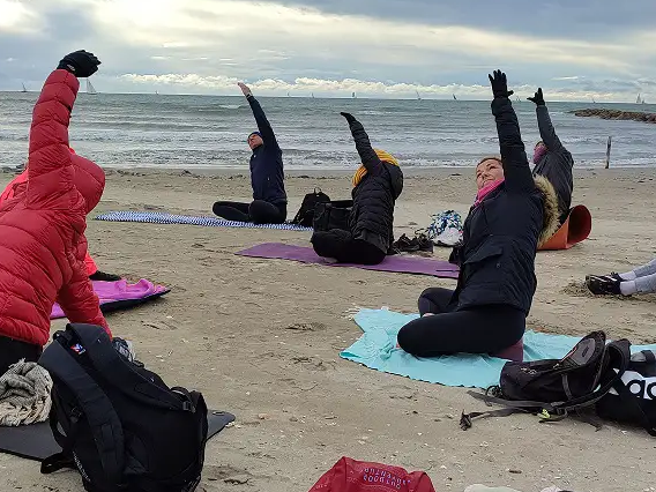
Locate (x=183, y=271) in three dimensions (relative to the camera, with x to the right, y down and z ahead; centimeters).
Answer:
(-139, 25, 780)

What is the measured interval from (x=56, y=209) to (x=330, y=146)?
25409 mm

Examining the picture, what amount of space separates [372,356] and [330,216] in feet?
11.7

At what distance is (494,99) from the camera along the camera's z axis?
5188 millimetres

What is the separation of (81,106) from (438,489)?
2071 inches

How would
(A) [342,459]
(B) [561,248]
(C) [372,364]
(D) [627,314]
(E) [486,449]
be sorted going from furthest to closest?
(B) [561,248]
(D) [627,314]
(C) [372,364]
(E) [486,449]
(A) [342,459]

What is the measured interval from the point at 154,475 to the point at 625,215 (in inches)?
463

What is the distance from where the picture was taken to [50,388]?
13.5 ft

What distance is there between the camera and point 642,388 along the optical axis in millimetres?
4449

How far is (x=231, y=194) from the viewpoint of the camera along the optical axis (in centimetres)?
1523

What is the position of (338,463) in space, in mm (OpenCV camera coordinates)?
(44, 868, 3283)

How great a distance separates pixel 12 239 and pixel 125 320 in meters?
2.39

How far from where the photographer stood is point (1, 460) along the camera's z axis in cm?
368

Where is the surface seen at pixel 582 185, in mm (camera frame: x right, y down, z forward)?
(5784, -1382, 18388)

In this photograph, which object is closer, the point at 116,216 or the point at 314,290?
the point at 314,290

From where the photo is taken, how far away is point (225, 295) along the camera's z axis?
705cm

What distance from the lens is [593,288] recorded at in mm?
7562

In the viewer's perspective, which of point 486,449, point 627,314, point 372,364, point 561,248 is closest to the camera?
point 486,449

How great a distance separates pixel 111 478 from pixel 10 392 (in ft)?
3.37

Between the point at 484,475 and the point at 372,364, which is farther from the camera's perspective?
the point at 372,364

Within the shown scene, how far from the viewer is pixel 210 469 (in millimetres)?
3751

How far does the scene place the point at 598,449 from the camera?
418cm

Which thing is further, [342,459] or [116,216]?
[116,216]
